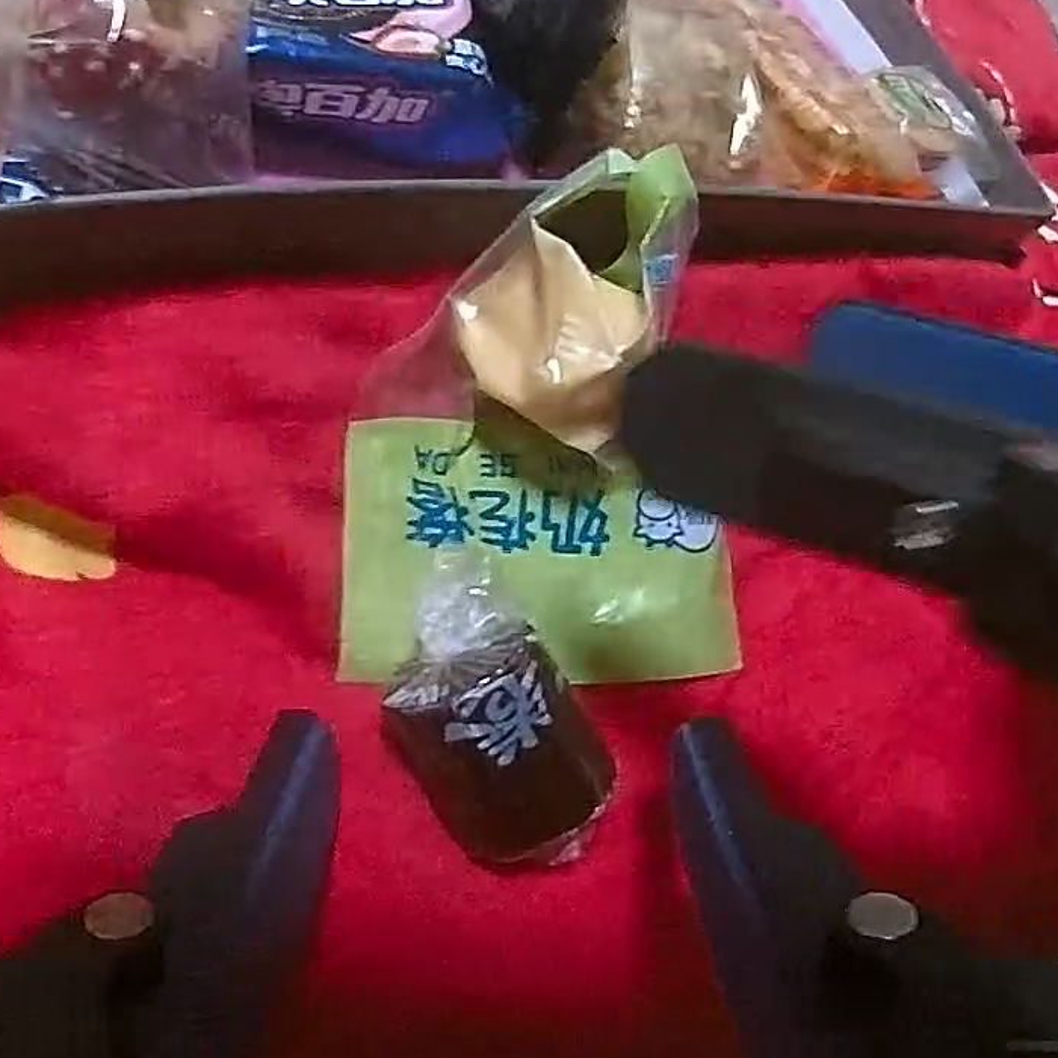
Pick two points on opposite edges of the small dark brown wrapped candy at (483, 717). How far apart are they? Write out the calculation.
True span ≈ 2.5 cm
Endpoints: (405, 767), (559, 669)
Apparent span = √((559 - 405)² + (767 - 669)²) = 183 px
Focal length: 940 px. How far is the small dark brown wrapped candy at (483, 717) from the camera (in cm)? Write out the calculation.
Distance from the camera = focal length · true span / apparent span = 940 · 2.5 / 183 = 12.8 cm
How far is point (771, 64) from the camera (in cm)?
20.3
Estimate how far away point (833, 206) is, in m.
0.179
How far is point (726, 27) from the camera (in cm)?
18.8
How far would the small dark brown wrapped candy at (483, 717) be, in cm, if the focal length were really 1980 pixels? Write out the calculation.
Distance from the camera = focal length · true span / apparent span = 1980 · 2.5 / 183 = 27.0 cm
